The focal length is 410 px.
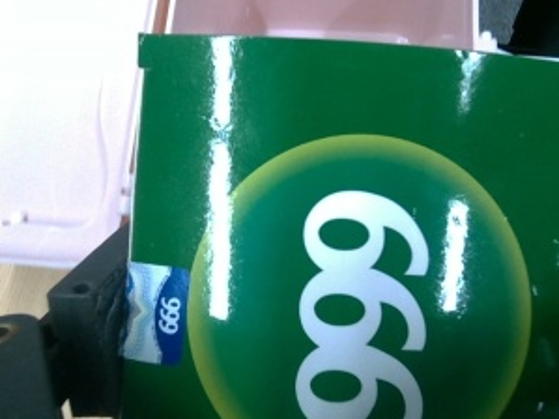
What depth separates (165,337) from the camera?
0.072 metres

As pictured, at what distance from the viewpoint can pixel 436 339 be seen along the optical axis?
69 millimetres

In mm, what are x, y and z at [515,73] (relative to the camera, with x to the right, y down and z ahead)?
(42, -24, 69)

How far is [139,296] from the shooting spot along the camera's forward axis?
7.2 cm

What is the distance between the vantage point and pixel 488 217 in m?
0.069

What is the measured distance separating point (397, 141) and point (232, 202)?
0.101 feet

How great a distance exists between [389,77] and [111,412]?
3.02 inches

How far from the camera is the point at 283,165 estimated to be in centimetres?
7.1

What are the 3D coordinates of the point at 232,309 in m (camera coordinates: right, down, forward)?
(-0.008, 0.017, 0.071)

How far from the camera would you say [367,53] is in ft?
0.230

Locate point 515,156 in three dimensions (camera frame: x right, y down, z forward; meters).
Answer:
(0.041, -0.009, 0.069)

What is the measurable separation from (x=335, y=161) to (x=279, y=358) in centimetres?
3.6

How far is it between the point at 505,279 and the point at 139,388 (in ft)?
0.220

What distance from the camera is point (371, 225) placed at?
2.76 inches

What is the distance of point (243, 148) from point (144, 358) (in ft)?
0.134

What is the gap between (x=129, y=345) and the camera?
0.237 feet

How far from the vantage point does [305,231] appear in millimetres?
71
